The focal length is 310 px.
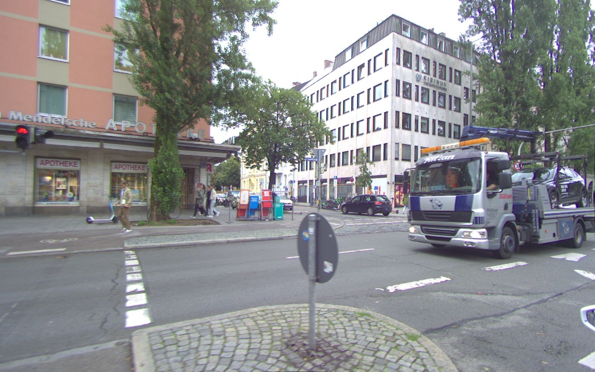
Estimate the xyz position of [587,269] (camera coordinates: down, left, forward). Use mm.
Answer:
(1569, -5777, 6135)

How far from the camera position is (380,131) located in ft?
111

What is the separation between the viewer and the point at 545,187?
28.3 ft

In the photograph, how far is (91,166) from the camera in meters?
16.7

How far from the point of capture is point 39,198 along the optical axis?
16.0 m

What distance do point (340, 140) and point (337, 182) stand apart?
5.54 metres

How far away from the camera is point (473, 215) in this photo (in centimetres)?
747

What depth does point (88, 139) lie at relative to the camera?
15.5m

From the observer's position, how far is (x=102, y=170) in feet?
55.7

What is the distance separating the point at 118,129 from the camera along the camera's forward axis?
17.2 m

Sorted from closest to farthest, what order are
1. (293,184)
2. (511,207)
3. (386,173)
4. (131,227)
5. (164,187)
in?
(511,207) < (131,227) < (164,187) < (386,173) < (293,184)

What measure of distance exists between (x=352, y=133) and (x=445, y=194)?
3114 centimetres

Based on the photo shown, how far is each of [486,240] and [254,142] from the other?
1661 centimetres

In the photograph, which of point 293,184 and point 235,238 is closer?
point 235,238

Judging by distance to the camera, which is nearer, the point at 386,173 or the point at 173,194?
the point at 173,194

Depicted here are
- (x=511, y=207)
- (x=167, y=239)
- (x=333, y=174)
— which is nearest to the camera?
(x=511, y=207)

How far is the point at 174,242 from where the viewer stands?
894 centimetres

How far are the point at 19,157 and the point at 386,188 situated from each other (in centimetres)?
2911

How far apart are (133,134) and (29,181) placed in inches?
219

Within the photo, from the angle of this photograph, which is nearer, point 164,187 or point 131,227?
point 131,227

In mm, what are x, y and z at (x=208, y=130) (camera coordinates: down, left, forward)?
(-3617, 5905, 19742)

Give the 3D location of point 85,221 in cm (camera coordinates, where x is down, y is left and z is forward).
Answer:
(135, 906, 1290)

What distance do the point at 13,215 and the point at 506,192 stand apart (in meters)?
19.5
